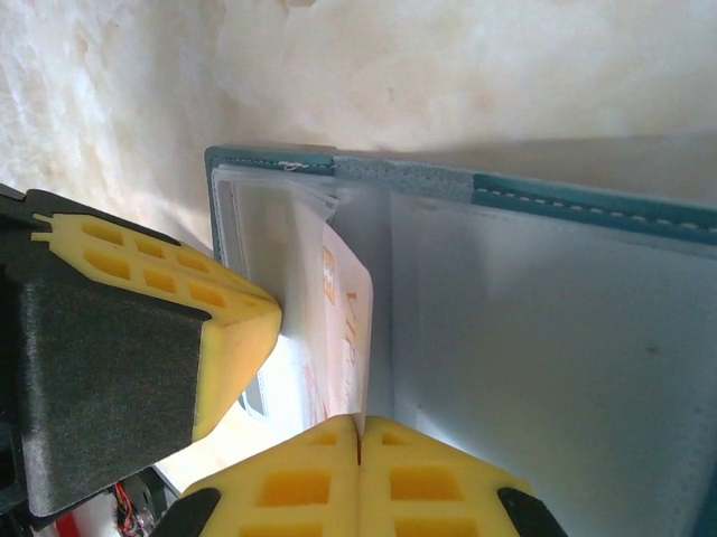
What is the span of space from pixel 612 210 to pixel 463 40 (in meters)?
0.042

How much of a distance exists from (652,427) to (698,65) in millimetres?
62

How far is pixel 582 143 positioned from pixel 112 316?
0.305 ft

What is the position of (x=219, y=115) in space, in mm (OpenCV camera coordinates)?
(-45, -51, 140)

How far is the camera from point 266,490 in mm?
66

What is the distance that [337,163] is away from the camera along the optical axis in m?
0.111

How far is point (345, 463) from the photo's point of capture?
7.0cm

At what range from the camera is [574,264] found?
0.081 meters

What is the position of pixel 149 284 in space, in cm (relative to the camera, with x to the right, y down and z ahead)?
(-5.0, 0.3, 10.5)

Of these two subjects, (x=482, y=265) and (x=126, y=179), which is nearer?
(x=482, y=265)

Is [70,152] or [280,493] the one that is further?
[70,152]

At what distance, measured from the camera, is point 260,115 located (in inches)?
5.02

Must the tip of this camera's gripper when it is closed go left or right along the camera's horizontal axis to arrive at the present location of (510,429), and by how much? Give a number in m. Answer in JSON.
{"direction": "right", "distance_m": 0.034}

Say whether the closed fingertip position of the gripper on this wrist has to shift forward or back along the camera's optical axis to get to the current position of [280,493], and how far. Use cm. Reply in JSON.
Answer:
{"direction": "back", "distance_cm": 2.4}

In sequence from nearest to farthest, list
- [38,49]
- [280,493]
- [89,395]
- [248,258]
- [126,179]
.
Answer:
1. [280,493]
2. [89,395]
3. [248,258]
4. [126,179]
5. [38,49]

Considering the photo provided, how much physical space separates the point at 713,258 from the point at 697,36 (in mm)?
33

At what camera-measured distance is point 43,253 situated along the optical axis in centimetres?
8.8

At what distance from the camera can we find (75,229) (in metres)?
0.105

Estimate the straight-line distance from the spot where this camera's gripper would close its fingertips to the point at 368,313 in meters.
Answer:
0.027

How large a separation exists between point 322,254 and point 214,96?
0.221 feet

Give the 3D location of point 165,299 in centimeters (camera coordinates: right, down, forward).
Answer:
(-4.3, 0.6, 9.7)

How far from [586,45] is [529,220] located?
0.030 m

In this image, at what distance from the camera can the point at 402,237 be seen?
0.338 ft

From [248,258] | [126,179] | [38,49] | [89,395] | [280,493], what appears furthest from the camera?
[38,49]

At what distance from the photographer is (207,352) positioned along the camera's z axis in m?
0.101

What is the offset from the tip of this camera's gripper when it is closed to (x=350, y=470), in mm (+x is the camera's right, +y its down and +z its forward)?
(-2, -5, -25)

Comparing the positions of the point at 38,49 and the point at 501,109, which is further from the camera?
the point at 38,49
